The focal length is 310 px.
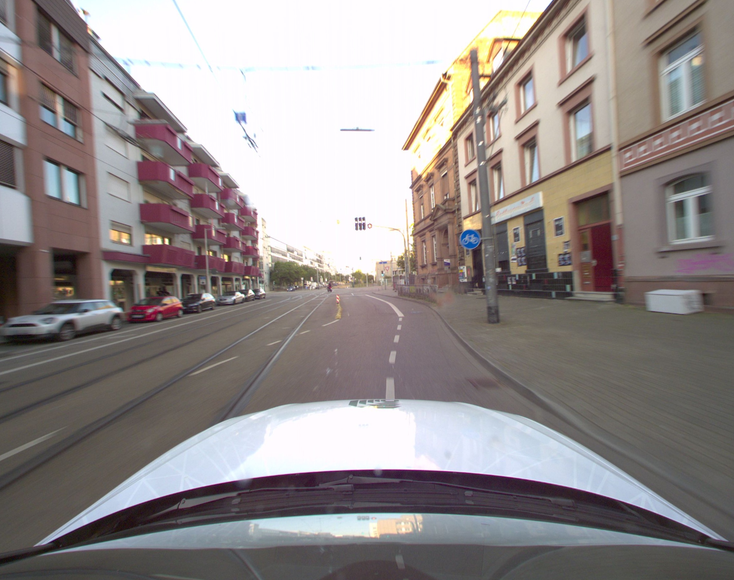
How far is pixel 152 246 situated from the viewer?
20.4 metres

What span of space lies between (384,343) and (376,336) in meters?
0.93

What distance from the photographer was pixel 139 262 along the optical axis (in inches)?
769

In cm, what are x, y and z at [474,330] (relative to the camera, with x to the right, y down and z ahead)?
(293, 108, 836)

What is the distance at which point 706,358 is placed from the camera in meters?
4.56

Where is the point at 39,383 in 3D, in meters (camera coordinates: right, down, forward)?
(-6.16, 1.74, 5.89)

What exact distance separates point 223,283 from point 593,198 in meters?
47.7

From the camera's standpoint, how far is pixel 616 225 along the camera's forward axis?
980cm

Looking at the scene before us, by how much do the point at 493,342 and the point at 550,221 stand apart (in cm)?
860

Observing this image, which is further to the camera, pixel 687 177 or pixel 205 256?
pixel 205 256

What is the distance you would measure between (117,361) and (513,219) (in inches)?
636

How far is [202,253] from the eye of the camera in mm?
30451

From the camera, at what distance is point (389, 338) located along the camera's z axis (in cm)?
848

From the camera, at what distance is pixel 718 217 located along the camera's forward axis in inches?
284

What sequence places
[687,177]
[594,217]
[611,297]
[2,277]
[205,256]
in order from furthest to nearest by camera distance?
1. [205,256]
2. [2,277]
3. [594,217]
4. [611,297]
5. [687,177]

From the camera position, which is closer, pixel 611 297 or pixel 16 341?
pixel 611 297

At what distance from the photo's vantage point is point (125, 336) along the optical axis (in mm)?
12413

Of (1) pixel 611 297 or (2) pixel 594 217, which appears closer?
(1) pixel 611 297

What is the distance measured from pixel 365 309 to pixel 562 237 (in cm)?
1023

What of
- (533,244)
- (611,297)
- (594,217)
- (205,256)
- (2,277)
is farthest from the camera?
(205,256)

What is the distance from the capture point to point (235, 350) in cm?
773

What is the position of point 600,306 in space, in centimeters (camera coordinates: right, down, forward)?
(755, 51, 985)

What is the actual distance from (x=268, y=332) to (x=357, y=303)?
13518 mm
